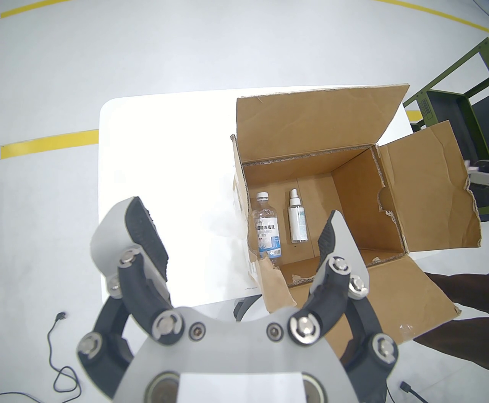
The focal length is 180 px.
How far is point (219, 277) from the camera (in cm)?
45.5
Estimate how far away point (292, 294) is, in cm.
29.7
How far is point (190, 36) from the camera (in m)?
1.335
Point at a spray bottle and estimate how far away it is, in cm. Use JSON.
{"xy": [297, 223], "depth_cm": 45.6}
